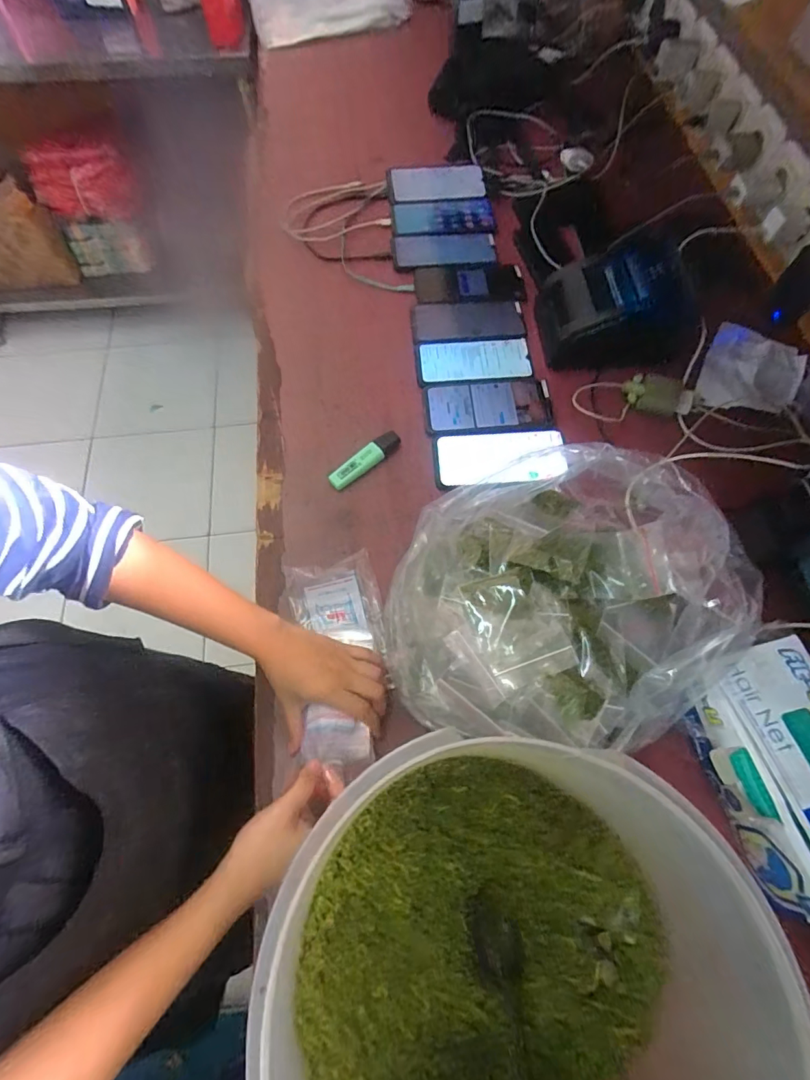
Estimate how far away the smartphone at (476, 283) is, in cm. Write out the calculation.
Edges: (413, 284), (524, 282)
Actual span across the line of sight ≈ 17.2 cm
Span in the image = √((524 - 413)² + (284 - 282)²) = 111 px
Focal length ≈ 460 px
Depth = focal length × actual span / span in the image = 460 × 17.2 / 111 = 71.3 cm
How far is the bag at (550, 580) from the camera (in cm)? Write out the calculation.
Edges: (385, 601), (761, 601)
Actual span across the line of sight ≈ 36.4 cm
Span in the image = 761 - 385 = 376 px
Depth = focal length × actual span / span in the image = 460 × 36.4 / 376 = 44.5 cm
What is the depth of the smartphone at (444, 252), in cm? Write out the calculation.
Edges: (391, 254), (495, 250)
Actual span across the line of sight ≈ 16.8 cm
Span in the image = √((495 - 391)² + (254 - 250)²) = 104 px
Depth = focal length × actual span / span in the image = 460 × 16.8 / 104 = 74.3 cm
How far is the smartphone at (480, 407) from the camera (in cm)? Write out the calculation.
Edges: (425, 412), (550, 403)
Actual span across the line of sight ≈ 17.0 cm
Span in the image = √((550 - 425)² + (412 - 403)²) = 125 px
Depth = focal length × actual span / span in the image = 460 × 17.0 / 125 = 62.6 cm
